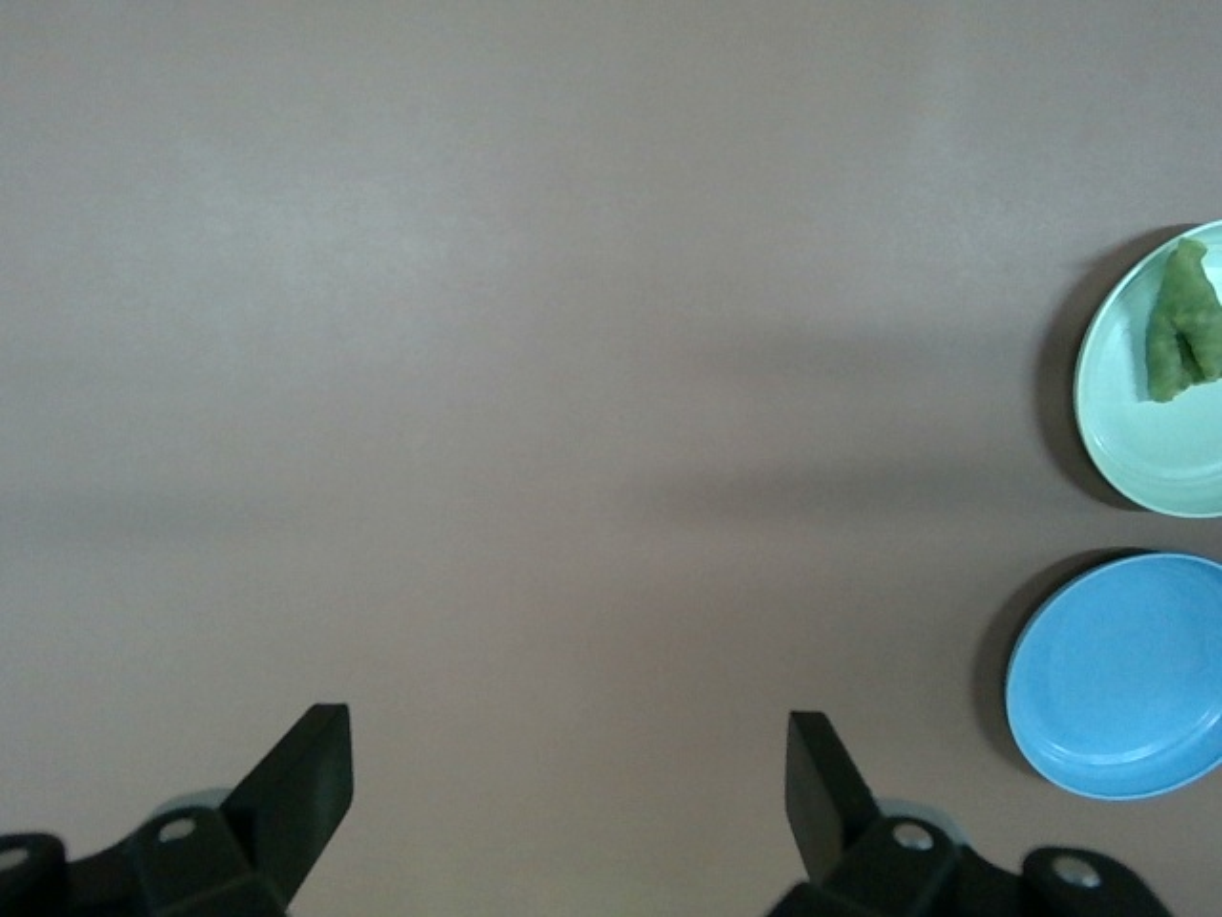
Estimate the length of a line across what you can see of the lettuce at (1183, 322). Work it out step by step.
Real span ~ 10.4 cm
Edge pixels: (1183, 237), (1183, 390)
Span in pixels = 390 - 237 = 153 px
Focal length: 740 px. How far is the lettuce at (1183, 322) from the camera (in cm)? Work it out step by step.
Depth = focal length * real span / span in pixels = 740 * 10.4 / 153 = 50.3 cm
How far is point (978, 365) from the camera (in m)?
0.506
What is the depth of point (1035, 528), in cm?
53.3
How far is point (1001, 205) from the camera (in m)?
0.483
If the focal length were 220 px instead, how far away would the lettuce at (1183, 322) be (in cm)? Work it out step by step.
Depth = focal length * real span / span in pixels = 220 * 10.4 / 153 = 15.0 cm
